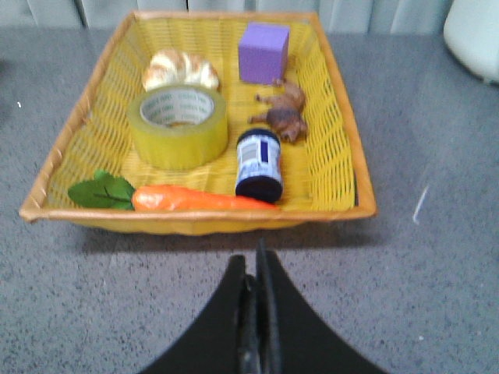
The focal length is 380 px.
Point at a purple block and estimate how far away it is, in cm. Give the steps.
Pixel: (263, 42)
Opposite edges: (260, 82), (265, 24)
Apparent size = sqrt((265 - 260)^2 + (82 - 24)^2) = 58 px
Actual size ≈ 7.9 cm
Distance from the camera = focal length * actual size / apparent size = 380 * 7.9 / 58 = 51.8 cm
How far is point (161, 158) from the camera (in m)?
0.418
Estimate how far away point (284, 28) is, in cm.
53.1
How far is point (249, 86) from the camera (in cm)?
55.0
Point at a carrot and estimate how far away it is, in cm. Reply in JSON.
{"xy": [161, 196], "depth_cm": 34.9}
